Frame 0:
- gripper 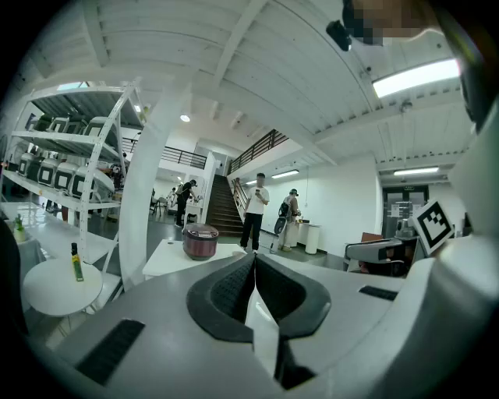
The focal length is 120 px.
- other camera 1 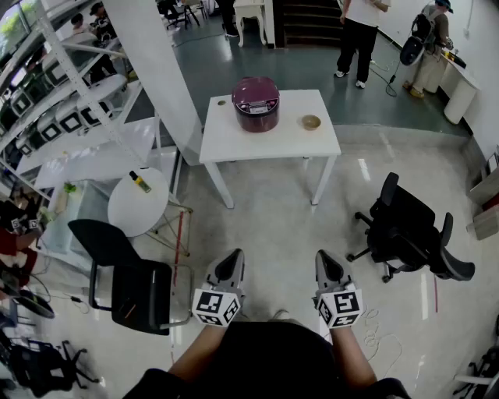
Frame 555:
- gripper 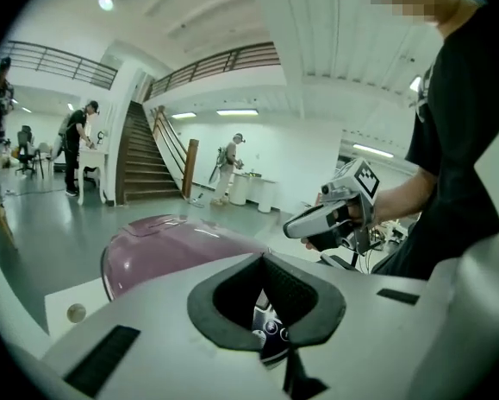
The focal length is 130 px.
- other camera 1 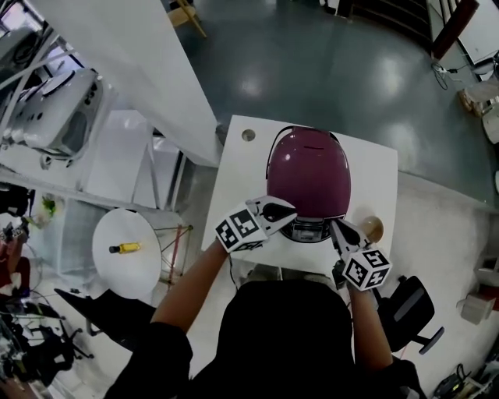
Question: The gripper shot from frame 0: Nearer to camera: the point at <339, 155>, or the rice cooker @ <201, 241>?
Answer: rice cooker @ <201, 241>

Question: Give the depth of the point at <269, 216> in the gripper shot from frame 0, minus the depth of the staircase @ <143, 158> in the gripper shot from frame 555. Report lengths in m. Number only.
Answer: 2.46

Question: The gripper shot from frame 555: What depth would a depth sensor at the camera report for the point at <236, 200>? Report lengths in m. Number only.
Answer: 3.19

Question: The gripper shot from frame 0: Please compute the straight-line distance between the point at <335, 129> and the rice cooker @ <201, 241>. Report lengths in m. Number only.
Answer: 2.64

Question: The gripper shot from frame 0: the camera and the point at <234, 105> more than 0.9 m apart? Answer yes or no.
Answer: Yes.

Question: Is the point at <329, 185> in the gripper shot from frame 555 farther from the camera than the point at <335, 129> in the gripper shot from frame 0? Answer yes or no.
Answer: No.

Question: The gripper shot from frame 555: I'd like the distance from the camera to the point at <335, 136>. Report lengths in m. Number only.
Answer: 2.49

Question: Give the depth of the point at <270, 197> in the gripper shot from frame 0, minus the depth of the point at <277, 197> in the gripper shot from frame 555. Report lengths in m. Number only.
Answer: 1.89

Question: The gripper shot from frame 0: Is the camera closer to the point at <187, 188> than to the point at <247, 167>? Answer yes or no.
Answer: Yes.

